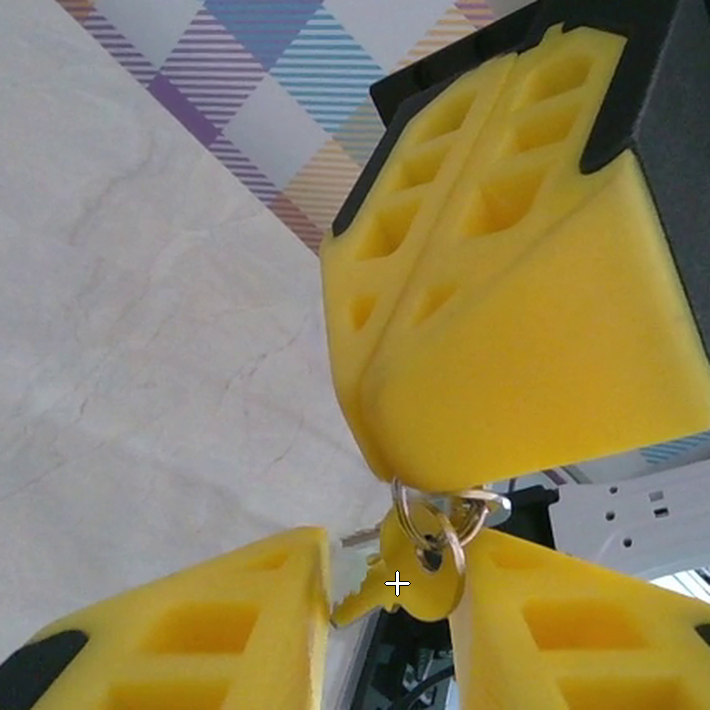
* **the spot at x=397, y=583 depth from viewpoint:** 3.3 inches
